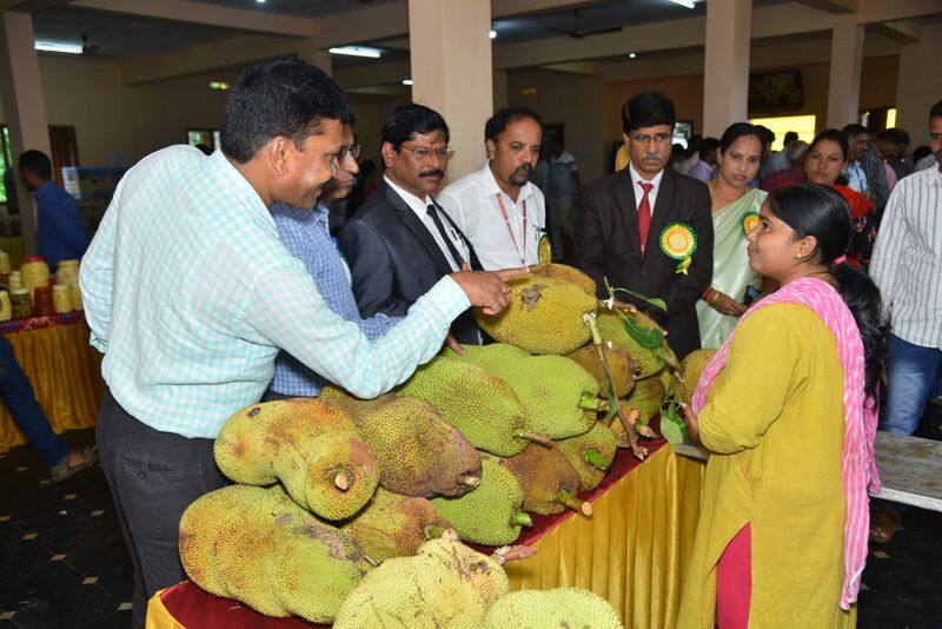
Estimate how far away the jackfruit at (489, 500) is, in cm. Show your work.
Endpoints: (432, 500), (524, 524)
True size ≈ 19.3 cm
Apparent size = √((524 - 432)² + (524 - 500)²) = 95 px
Focal length ≈ 710 px
Depth = focal length · true size / apparent size = 710 · 19.3 / 95 = 144.2 cm
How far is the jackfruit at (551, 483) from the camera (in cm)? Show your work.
Endpoints: (501, 459), (590, 512)
True size ≈ 23.7 cm
Apparent size = √((590 - 501)² + (512 - 459)²) = 104 px
Depth = focal length · true size / apparent size = 710 · 23.7 / 104 = 161.8 cm
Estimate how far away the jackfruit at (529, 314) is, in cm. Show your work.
Endpoints: (475, 313), (589, 312)
True size ≈ 29.3 cm
Apparent size = √((589 - 475)² + (313 - 312)²) = 114 px
Depth = focal length · true size / apparent size = 710 · 29.3 / 114 = 182.5 cm
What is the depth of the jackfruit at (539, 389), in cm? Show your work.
Endpoints: (446, 353), (604, 401)
True size ≈ 38.3 cm
Apparent size = √((604 - 446)² + (401 - 353)²) = 165 px
Depth = focal length · true size / apparent size = 710 · 38.3 / 165 = 164.8 cm
